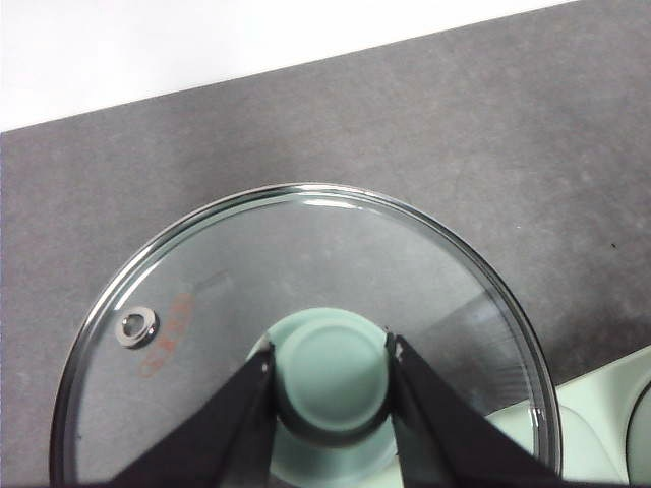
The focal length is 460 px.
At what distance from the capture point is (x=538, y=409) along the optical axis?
6.22 inches

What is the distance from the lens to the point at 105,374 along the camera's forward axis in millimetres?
156

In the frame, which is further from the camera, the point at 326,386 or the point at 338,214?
the point at 338,214

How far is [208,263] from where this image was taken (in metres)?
0.173

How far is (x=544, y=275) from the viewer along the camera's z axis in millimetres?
397

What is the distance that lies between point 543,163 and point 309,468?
0.422 meters

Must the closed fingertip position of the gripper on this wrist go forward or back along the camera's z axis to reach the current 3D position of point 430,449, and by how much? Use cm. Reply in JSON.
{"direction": "back", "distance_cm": 4.1}

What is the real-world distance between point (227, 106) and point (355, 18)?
0.154m

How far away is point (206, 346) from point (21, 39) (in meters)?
0.327

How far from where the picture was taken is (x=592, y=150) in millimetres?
459

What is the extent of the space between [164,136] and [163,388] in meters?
0.330

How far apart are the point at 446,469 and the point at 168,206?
372mm

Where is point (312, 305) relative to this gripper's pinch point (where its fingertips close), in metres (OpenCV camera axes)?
(-0.009, -0.006, 0.051)

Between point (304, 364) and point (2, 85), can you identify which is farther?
point (2, 85)

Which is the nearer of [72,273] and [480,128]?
[72,273]

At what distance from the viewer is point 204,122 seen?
0.445 meters

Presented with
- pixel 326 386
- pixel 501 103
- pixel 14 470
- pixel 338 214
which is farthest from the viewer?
pixel 501 103

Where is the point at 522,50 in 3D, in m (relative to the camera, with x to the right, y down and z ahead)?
(0.210, -0.216, 0.517)

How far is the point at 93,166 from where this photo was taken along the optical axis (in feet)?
1.361

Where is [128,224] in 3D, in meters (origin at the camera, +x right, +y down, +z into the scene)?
(-0.173, -0.017, 0.393)

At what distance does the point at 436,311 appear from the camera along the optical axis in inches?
7.01

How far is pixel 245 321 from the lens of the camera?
16.9 centimetres

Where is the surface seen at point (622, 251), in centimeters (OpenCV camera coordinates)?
(25.6, 0.6, 41.2)

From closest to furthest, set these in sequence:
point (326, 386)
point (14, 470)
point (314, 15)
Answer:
1. point (326, 386)
2. point (14, 470)
3. point (314, 15)

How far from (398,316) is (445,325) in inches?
0.71

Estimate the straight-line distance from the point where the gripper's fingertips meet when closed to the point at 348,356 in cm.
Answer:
1.7

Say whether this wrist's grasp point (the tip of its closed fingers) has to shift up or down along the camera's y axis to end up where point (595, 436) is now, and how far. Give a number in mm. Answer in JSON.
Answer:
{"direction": "down", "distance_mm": 79}
